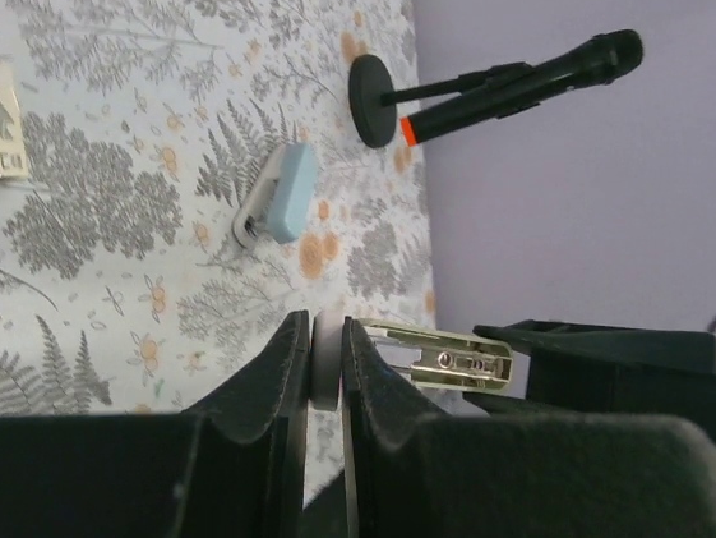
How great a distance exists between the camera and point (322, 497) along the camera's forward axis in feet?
1.668

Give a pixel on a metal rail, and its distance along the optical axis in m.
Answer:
(443, 357), 0.256 m

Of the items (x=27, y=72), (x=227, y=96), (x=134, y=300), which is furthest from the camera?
(x=227, y=96)

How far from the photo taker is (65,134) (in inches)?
10.63

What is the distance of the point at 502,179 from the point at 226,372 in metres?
0.588

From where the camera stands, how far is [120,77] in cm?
30.3

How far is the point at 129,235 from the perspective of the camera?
0.307 meters

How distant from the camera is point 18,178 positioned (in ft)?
0.763

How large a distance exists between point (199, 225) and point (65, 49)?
13.9 cm

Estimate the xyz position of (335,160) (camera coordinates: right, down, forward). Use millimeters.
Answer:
(-25, -119, 549)

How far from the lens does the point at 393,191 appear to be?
0.699m

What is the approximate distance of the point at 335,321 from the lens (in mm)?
137

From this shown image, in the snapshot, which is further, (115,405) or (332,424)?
(332,424)

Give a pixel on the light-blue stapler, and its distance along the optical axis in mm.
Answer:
(285, 196), 389 mm

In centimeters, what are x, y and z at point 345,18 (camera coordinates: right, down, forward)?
(-1.5, -29.3, 58.1)

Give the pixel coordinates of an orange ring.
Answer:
(409, 130)

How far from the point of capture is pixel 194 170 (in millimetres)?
359

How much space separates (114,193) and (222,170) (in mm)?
103

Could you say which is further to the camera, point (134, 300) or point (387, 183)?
point (387, 183)

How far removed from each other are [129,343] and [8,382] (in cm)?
7.4
